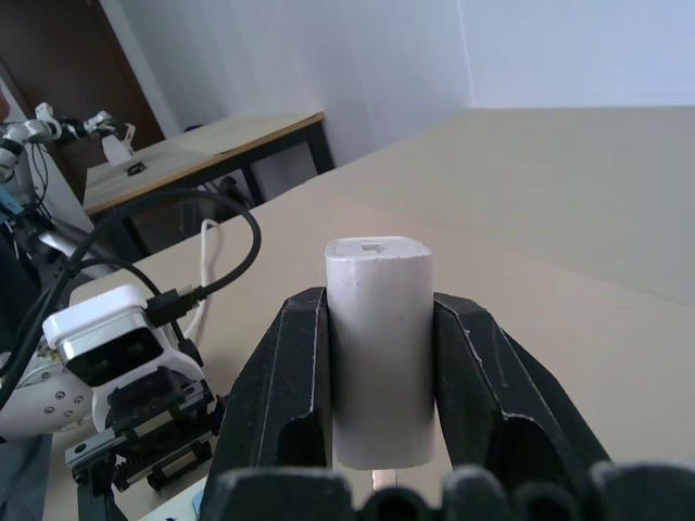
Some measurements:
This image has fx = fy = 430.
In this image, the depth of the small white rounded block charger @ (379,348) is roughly 82 millimeters.
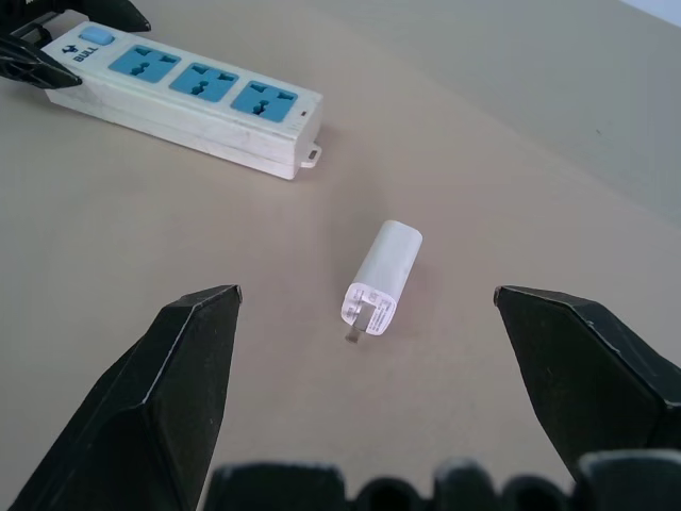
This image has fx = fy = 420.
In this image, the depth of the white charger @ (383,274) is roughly 200 millimeters.
